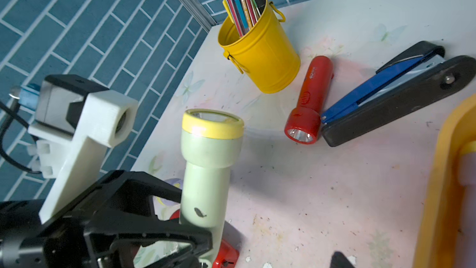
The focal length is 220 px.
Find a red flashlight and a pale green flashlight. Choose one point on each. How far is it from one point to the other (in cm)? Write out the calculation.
Red flashlight: at (301, 129), depth ≈ 27.9 cm
Pale green flashlight: at (212, 133), depth ≈ 16.2 cm
Gap in the image plane ≈ 9.1 cm
Depth gap = 27.9 - 16.2 = 11.7 cm
Total distance = √(gap in the image plane² + depth gap²) = √(9.1² + 11.7²) = 14.8 cm
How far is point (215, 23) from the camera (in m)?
0.743
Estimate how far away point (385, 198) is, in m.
0.233
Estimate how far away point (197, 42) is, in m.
0.733
